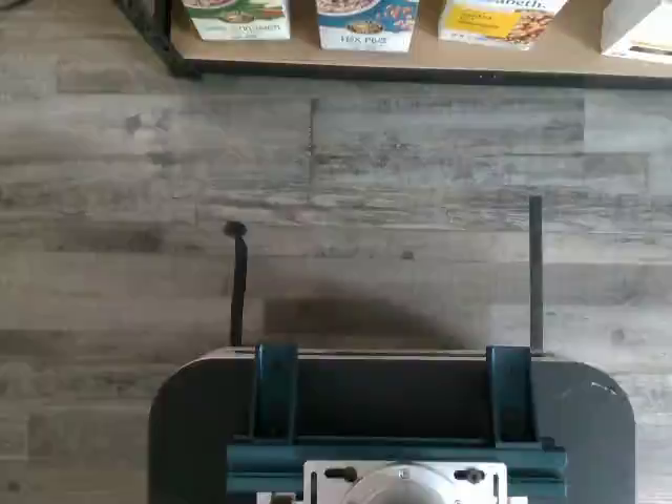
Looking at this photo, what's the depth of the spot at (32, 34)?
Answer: 39.6 in
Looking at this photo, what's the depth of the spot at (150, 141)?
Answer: 39.3 in
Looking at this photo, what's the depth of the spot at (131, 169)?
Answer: 39.4 in
